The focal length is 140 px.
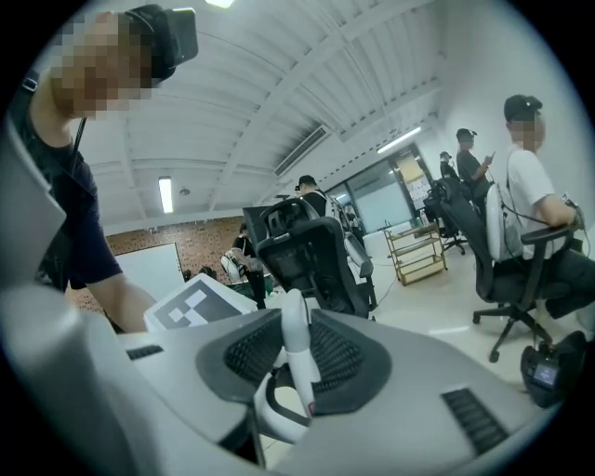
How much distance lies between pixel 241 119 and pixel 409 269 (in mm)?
3257

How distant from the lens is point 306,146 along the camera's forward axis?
233.9cm

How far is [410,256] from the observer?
2.21 metres

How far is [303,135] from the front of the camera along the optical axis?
94.99 inches

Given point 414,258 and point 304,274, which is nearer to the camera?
point 304,274

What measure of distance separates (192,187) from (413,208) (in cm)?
589.1

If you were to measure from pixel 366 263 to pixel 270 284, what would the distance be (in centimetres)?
326.1

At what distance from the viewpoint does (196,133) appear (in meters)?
1.51

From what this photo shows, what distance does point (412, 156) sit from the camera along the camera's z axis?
311.6cm

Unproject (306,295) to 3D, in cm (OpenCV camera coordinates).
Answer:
(5.3, 32.3, 71.8)

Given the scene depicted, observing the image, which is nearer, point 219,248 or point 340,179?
point 219,248

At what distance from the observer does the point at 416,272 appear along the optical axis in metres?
1.52

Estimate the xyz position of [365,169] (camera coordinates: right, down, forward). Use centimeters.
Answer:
(231.7, -219.3, 416.8)

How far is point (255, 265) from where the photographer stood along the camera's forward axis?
2.05 meters

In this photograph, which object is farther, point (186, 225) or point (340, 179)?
point (340, 179)

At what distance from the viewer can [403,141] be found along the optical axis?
3.04 m

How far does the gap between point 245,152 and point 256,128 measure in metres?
0.77
